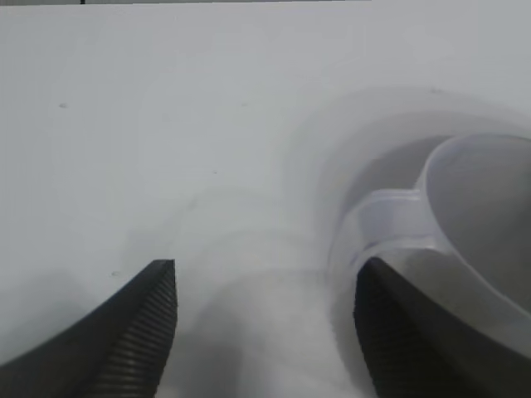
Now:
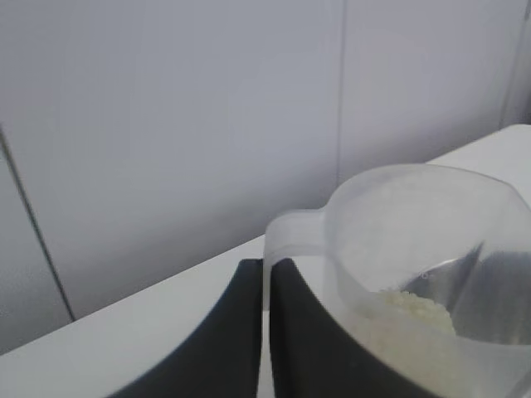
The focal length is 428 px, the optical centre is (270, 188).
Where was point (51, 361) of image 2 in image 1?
[58, 27]
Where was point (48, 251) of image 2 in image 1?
out of view
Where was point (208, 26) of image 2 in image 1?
out of view
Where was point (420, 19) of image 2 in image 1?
out of view
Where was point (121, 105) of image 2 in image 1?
out of view
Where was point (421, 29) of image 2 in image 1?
out of view
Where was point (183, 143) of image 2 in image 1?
out of view
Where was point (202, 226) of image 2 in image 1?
out of view
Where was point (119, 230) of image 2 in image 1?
out of view
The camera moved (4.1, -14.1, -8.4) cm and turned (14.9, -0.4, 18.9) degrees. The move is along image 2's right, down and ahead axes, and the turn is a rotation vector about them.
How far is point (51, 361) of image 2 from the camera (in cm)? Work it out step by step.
Same point in image 1: (58, 27)
Lens distortion: small
Without the rotation = (58, 27) rotated by (-14.9, 0.4, -18.9) degrees = (49, 215)
Parallax in y = 215 - 361 = -146 px
Pixels from centre = 215 - 188 = 27 px
Depth = (focal length * move down - pixels from centre * move ahead) / parallax = (428 * (-14.1) - 27 * (-8.4)) / (-146) = (-6034.8 - (-226.8)) / (-146) = -5808 / (-146) = 39.8 cm
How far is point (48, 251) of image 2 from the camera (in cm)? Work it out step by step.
Same point in image 1: out of view, so can't triangulate
Depth by eye: about 45.1 cm
